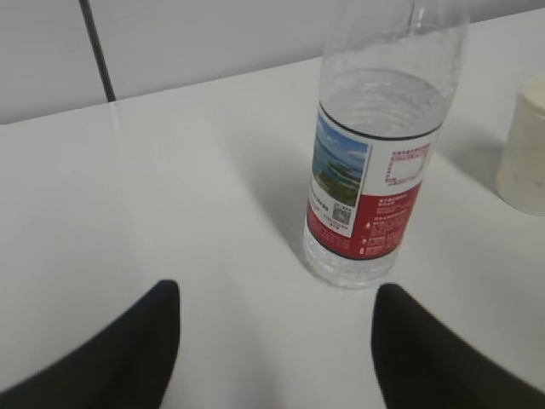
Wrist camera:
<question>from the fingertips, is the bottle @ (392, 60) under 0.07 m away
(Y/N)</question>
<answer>N</answer>
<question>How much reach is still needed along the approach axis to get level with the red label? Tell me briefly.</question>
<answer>0.095 m.</answer>
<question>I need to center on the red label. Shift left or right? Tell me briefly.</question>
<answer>From what I can see, right.</answer>
